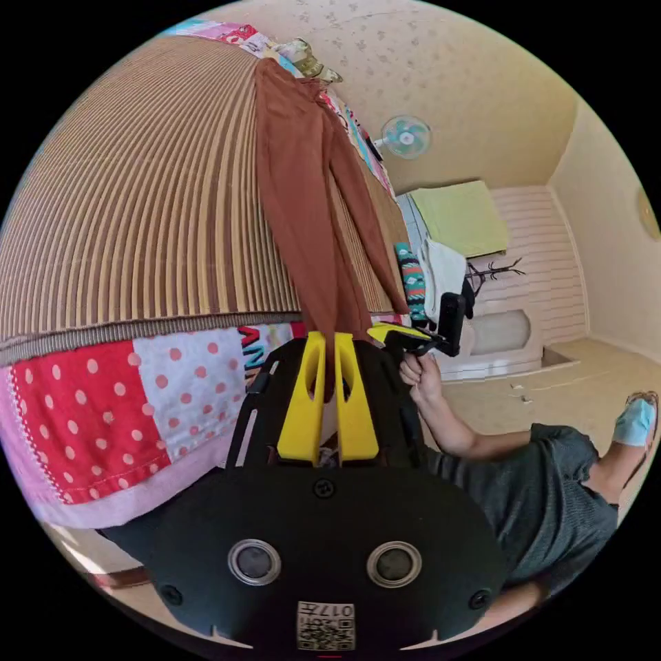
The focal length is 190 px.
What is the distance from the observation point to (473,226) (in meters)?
1.980

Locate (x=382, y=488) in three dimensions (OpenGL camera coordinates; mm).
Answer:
(14, -44, -46)

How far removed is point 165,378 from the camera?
0.401 feet

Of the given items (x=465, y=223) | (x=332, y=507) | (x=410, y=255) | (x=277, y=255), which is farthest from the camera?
(x=465, y=223)

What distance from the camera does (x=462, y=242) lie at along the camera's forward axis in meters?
2.110

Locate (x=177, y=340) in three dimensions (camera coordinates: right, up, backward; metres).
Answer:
(-0.134, -0.002, -0.134)

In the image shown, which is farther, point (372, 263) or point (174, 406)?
point (372, 263)

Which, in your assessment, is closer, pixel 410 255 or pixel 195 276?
pixel 195 276

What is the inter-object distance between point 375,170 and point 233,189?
1.425 metres

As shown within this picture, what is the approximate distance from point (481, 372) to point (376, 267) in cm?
330.1

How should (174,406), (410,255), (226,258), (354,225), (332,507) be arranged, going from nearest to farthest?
(332,507) → (174,406) → (226,258) → (354,225) → (410,255)

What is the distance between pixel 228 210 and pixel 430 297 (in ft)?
3.219

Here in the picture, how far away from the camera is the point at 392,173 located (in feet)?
6.079

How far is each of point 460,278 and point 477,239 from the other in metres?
1.856

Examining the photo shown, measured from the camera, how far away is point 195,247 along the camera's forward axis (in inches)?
5.90

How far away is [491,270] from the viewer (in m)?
2.259

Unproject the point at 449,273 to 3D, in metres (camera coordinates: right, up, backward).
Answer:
(0.672, 0.380, -0.975)

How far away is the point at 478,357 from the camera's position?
9.012 feet

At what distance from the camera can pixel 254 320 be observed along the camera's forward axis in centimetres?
20.6

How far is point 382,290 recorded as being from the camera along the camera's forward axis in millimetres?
624

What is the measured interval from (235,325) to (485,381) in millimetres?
2504

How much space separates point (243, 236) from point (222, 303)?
0.093 m

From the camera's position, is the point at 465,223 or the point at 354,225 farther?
the point at 465,223
